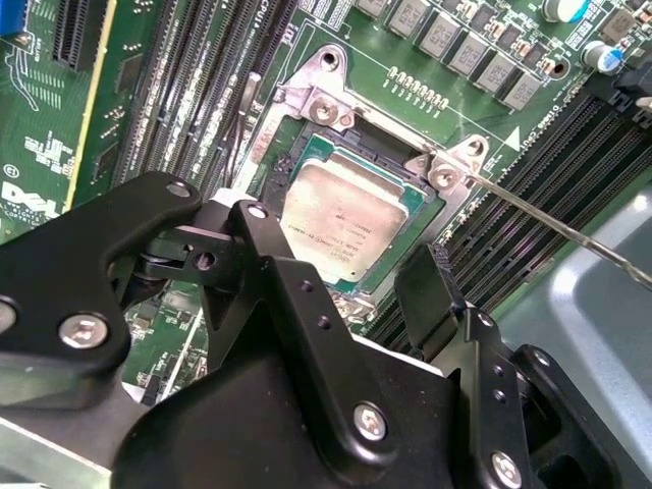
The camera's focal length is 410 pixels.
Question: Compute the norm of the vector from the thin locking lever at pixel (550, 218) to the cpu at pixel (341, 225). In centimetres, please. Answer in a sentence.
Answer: Going straight from the thin locking lever at pixel (550, 218) to the cpu at pixel (341, 225) covers 6.8 cm.

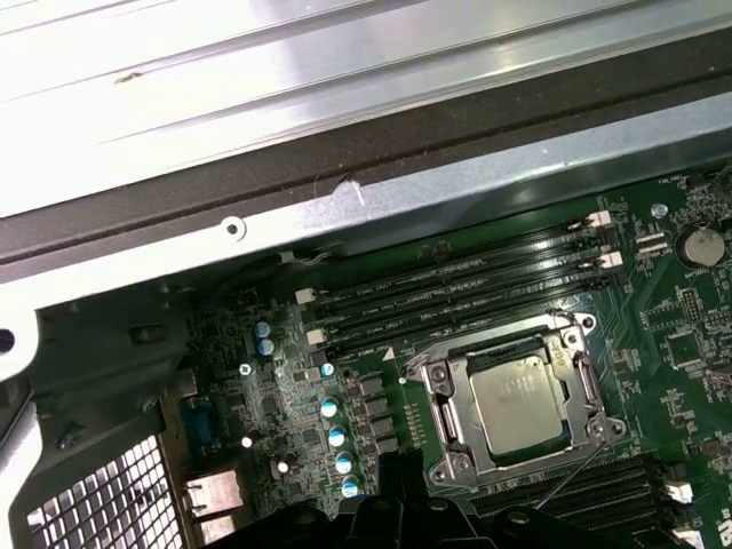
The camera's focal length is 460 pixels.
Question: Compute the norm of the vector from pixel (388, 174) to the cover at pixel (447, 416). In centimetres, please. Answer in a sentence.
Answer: Going straight from pixel (388, 174) to the cover at pixel (447, 416) covers 16.9 cm.

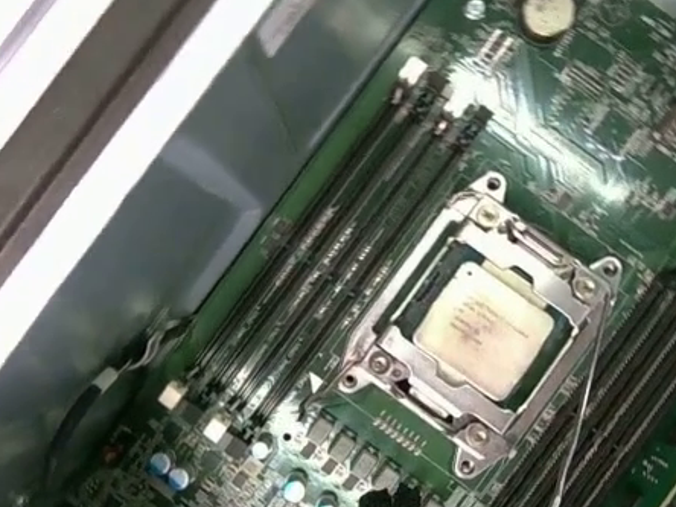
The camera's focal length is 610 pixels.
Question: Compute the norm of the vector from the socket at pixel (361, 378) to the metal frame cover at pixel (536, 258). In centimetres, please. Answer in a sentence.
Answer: Going straight from the socket at pixel (361, 378) to the metal frame cover at pixel (536, 258) covers 8.0 cm.

